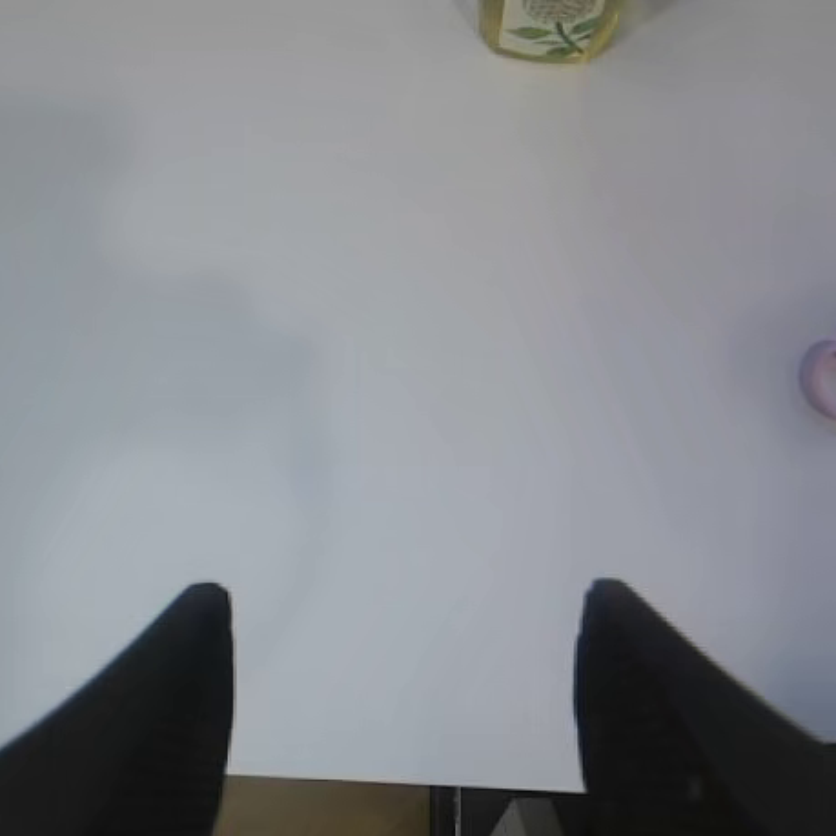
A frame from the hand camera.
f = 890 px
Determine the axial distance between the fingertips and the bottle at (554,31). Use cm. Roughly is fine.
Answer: Along where the gripper points, the separation between its tips and the bottle at (554,31) is 31 cm.
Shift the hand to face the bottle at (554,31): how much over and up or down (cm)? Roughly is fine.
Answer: The planar move that aligns the end effector with the bottle at (554,31) is 7 cm right and 8 cm up.
